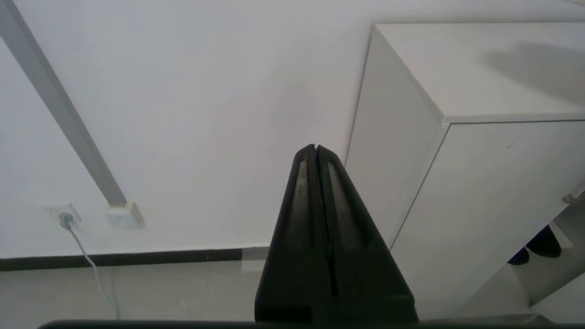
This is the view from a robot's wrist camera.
Q1. Between the surface at [568, 265] and the surface at [506, 238], which is nearer the lens?
A1. the surface at [506, 238]

Q2. In this picture, how far from the camera is the surface at [466, 232] in millimeters?
A2. 418 mm

Q3. Depth of the surface at [547, 123] from the viewer in millimeters?
A3. 287 mm

Q4. what depth is the surface at [253, 173] at
Give it in millimeters.
A4. 645 mm

Q5. What distance is the surface at [251, 121] from the camera at in millimeters?
A5. 557 mm

Q6. Judge whether the surface at [425, 38] lies more than 300 mm away from the camera. Answer yes or no.
A6. yes

Q7. how far is it the surface at [506, 238] to the surface at [425, 38]
Give it in millimeters.
A7. 320 mm

